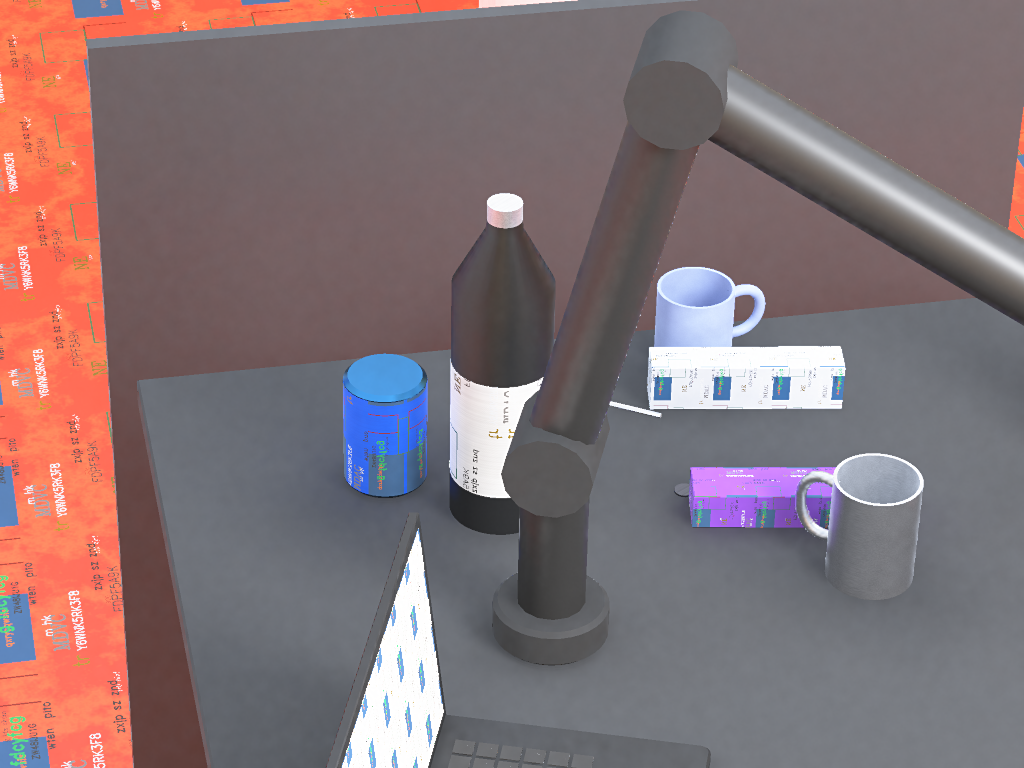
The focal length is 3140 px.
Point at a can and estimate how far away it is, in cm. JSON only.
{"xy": [385, 425], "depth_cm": 273.8}
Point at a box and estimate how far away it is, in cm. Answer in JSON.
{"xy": [745, 377], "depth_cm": 289.2}
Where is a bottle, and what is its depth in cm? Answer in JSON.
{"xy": [495, 361], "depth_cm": 264.4}
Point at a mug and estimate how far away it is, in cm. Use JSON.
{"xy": [701, 308], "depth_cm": 291.0}
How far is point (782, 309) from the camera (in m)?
3.346
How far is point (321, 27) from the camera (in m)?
3.053
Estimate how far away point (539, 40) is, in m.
3.104
